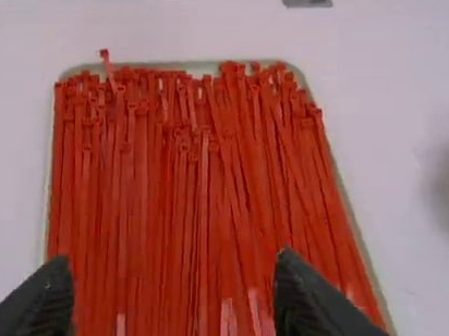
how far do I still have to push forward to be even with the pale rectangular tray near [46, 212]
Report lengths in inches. 8.4 inches
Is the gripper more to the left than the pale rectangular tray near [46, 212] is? nope
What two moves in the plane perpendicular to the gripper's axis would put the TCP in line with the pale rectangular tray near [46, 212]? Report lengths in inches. left 4.1 inches, down 6.0 inches
